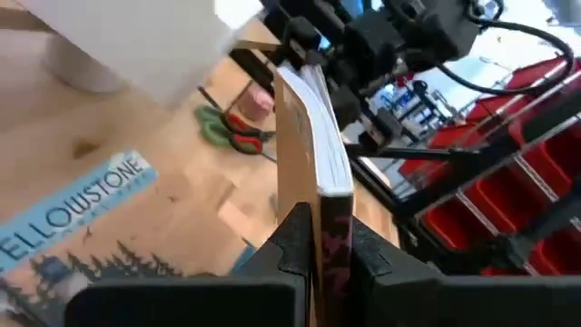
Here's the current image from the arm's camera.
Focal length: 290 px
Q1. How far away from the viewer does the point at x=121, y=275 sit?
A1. The camera is 9.2 in from the point at x=121, y=275.

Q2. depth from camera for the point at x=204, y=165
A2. About 14.9 in.

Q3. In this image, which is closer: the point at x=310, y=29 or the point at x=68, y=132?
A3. The point at x=68, y=132 is in front.

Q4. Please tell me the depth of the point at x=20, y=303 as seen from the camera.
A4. Estimated at 7.2 in.

